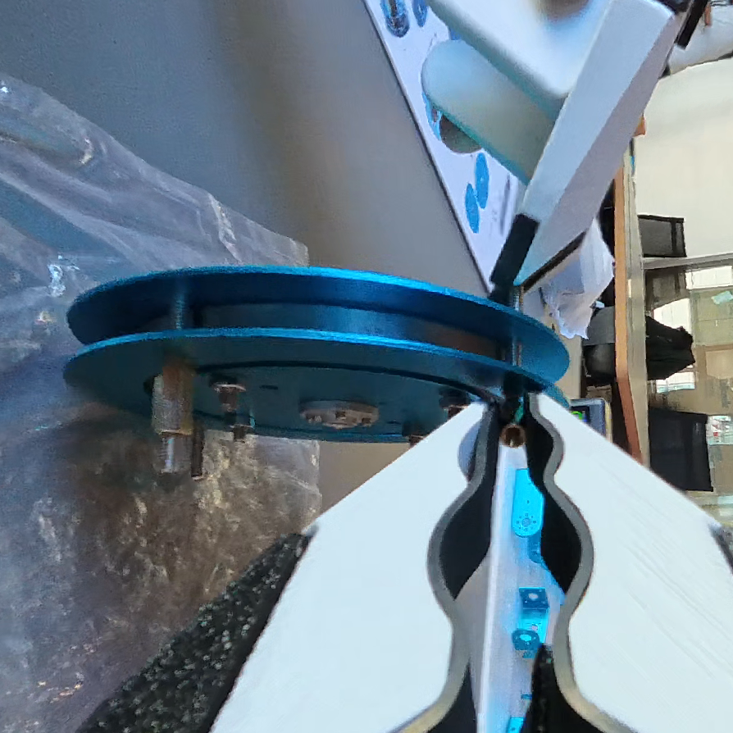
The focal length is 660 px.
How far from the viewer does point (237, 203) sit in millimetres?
261

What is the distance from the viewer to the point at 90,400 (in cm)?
19.1

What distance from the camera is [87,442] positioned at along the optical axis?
18.9 cm

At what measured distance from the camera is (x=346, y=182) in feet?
1.116

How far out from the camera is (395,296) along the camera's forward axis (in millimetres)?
131

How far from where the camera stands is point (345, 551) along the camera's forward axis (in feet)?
0.298

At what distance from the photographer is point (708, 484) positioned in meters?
2.510

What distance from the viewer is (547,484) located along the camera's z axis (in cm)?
9.9
